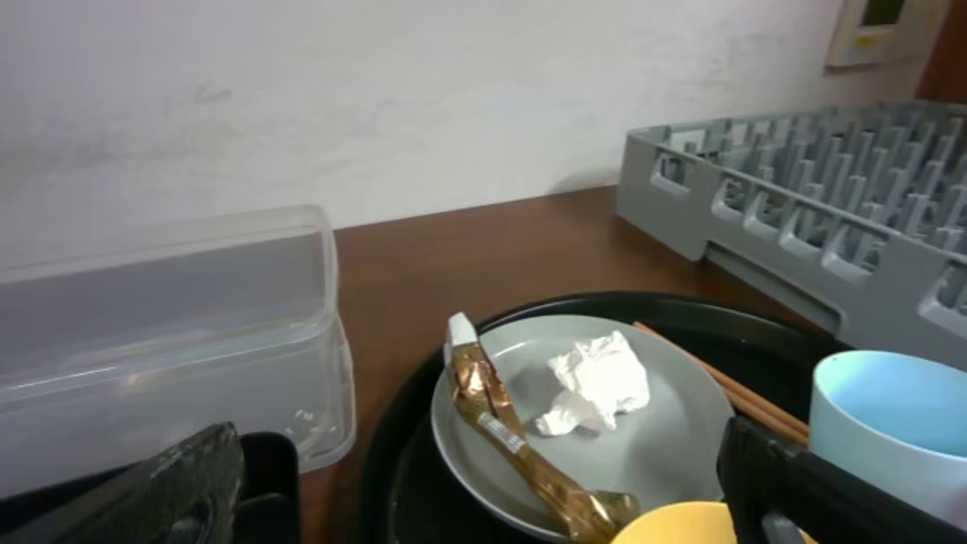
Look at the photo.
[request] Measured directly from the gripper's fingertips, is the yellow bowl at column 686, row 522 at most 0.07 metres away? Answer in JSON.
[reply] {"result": false}
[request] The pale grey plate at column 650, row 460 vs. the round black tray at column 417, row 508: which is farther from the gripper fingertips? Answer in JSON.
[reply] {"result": "pale grey plate"}
